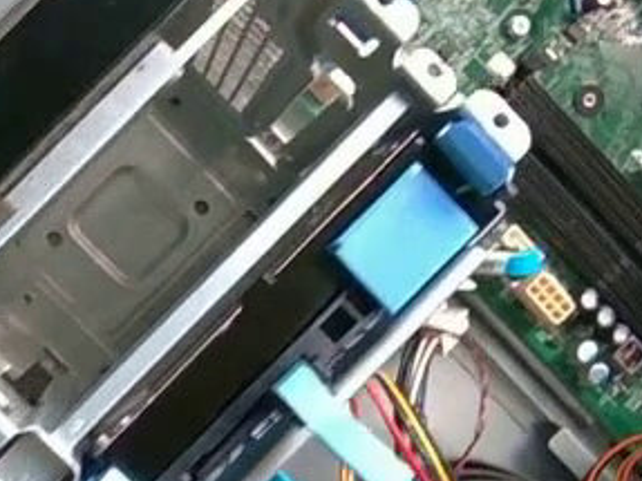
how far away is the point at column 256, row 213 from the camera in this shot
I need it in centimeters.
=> The point at column 256, row 213 sits about 34.6 centimeters away.
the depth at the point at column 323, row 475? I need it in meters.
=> 0.336 meters or so.
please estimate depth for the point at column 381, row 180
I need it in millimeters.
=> Maybe 202 millimeters.
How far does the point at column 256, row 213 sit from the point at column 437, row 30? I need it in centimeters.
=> It comes to 9.6 centimeters.
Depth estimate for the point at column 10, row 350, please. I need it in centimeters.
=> It's about 24.4 centimeters away.
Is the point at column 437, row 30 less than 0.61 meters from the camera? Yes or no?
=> Yes.
